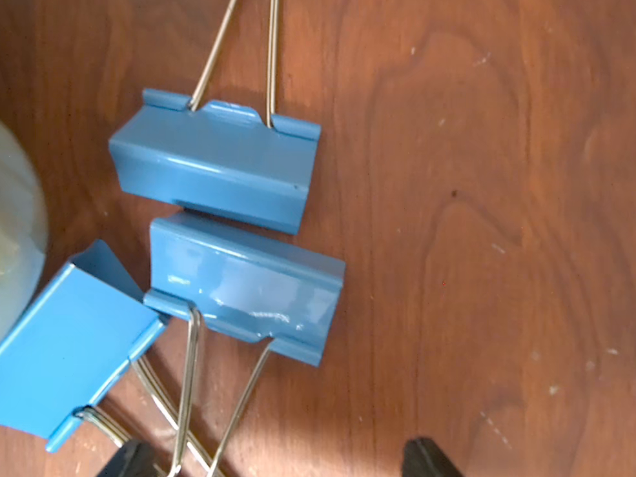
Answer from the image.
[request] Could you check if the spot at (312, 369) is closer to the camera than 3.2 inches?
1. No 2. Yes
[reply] 1
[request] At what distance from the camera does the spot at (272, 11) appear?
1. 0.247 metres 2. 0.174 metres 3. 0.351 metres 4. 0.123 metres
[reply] 4
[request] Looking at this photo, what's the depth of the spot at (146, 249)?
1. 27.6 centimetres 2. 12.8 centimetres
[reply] 2
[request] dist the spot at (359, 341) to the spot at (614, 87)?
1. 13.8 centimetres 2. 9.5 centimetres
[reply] 2
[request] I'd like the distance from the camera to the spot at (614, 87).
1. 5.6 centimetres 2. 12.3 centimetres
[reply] 2
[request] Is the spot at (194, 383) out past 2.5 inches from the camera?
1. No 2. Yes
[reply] 2
